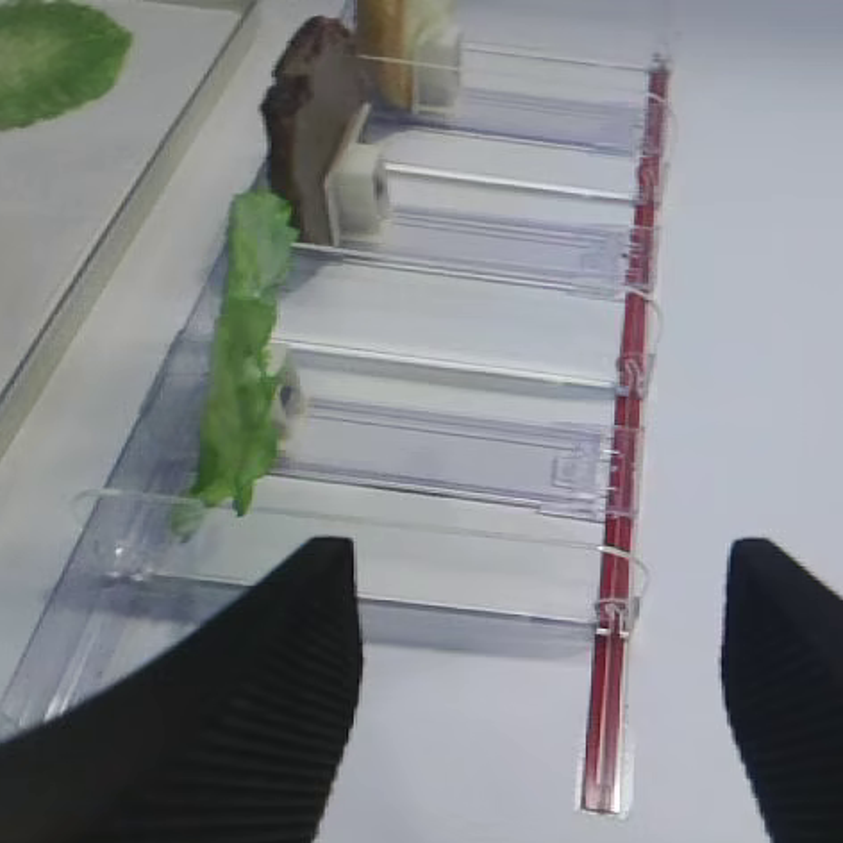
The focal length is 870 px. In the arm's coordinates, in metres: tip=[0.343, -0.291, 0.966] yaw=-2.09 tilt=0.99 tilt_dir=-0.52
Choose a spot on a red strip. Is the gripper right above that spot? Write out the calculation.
Red strip: at (608, 670)
Going straight down, the gripper lands at: (544, 814)
Gap right in the image ~ 0.021 m
Gap up in the image ~ 0.043 m
Image right, in the arm's axes = (cos(yaw), sin(yaw)) = (cos(-2.09), sin(-2.09)) = (-0.496, -0.868)
Image up, in the arm's axes = (-sin(yaw), cos(yaw)) = (0.868, -0.496)
Move = gap right * image right + gap up * image up = 0.021 * (-0.496, -0.868) + 0.043 * (0.868, -0.496) = (0.027, -0.040) m
Goal = tip + move = (0.343, -0.291) + (0.027, -0.040) = (0.370, -0.331) m
Length of the move = sqrt(0.027**2 + (-0.040)**2) = 0.048 m
Lined up (within 0.02 m)? 0.048 >= 0.02, so no
